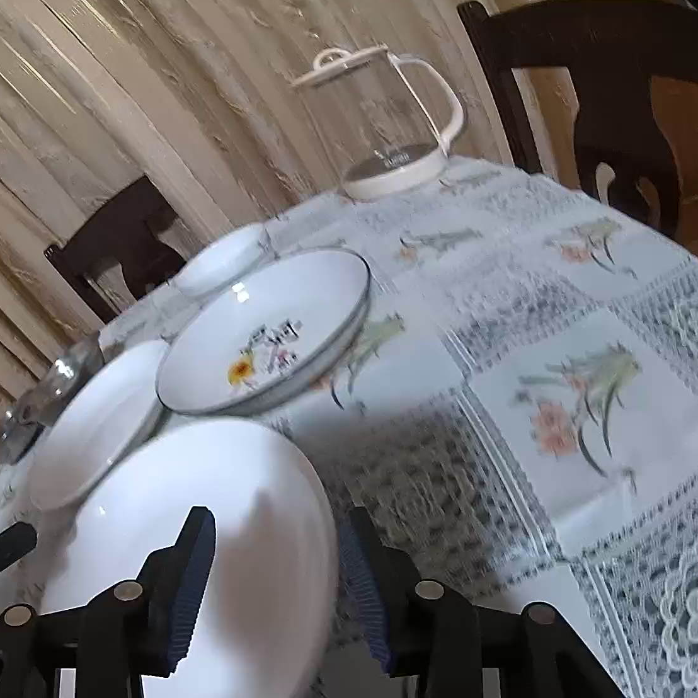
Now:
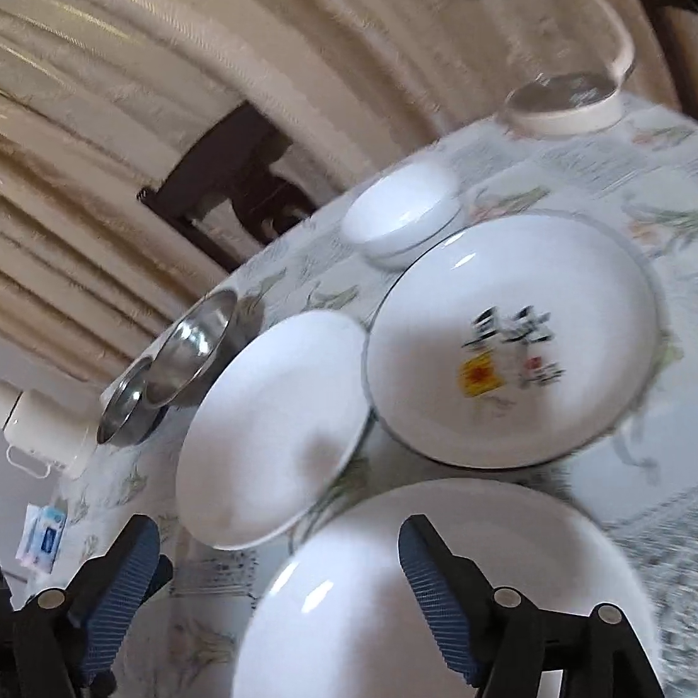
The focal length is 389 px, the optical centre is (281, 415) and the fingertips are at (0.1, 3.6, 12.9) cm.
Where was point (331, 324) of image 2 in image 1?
[155, 349]
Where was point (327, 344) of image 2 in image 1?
[152, 366]
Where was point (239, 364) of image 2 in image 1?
[92, 387]
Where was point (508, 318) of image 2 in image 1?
[273, 330]
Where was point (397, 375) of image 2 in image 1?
[184, 374]
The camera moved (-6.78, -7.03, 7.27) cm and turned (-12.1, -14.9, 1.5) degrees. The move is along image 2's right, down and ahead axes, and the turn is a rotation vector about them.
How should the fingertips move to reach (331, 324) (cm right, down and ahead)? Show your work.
Match in image 1: (155, 349)
Lens distortion: too large to triangulate
Estimated depth ≈ 28.5 cm
Right of the camera = (x − centre x) × depth / focal length = (331 − 281) × 28.5 / 389 = 3.7 cm
Down from the camera = (y − centre y) × depth / focal length = (324 − 415) × 28.5 / 389 = -6.7 cm
From the fingertips = (right, down, depth) − fingertips = (3.7, -6.7, 28.5) − (0.1, 3.6, 12.9) = (3.6, -10.3, 15.6) cm
Would the fingertips close on that exact spot? no
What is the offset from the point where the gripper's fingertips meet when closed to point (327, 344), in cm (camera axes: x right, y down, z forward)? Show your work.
Match in image 1: (152, 366)
Lens distortion: too large to triangulate
Estimated depth ≈ 29.7 cm
Right of the camera = (x − centre x) × depth / focal length = (327 − 281) × 29.7 / 389 = 3.5 cm
Down from the camera = (y − centre y) × depth / focal length = (344 − 415) × 29.7 / 389 = -5.4 cm
From the fingertips = (right, down, depth) − fingertips = (3.5, -5.4, 29.7) − (0.1, 3.6, 12.9) = (3.4, -9.0, 16.8) cm
Would the fingertips close on that exact spot? no
